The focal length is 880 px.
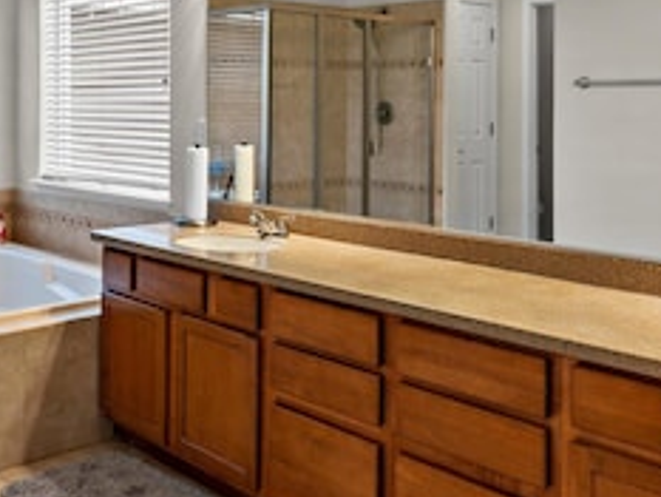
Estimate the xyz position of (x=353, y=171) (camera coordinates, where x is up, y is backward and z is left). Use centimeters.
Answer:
(28, -320, -7)

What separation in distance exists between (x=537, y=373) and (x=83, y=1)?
3.23 m

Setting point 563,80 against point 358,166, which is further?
point 358,166

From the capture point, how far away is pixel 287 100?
340 cm

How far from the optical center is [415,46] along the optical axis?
9.63ft

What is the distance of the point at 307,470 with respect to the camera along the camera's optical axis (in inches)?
106

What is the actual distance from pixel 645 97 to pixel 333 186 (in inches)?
46.5

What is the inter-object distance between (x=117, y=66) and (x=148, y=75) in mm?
272

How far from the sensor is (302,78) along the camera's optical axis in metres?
3.34

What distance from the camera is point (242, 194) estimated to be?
361 cm

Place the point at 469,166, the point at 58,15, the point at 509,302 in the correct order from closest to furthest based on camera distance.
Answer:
1. the point at 509,302
2. the point at 469,166
3. the point at 58,15

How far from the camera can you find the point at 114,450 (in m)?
3.48

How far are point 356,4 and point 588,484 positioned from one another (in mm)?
1780

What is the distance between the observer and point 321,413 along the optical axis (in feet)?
8.57

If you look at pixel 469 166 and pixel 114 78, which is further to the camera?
pixel 114 78

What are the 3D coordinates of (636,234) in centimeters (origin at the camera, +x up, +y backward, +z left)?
(5, -253, -81)

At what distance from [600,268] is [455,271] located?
0.40m

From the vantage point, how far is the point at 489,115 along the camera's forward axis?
2762mm

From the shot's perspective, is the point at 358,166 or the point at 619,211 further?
the point at 358,166

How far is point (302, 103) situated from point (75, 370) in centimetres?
136

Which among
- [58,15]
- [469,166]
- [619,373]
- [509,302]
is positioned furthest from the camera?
[58,15]

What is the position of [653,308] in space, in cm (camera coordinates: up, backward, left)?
(-13, -236, -78)

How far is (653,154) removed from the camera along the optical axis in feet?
8.11
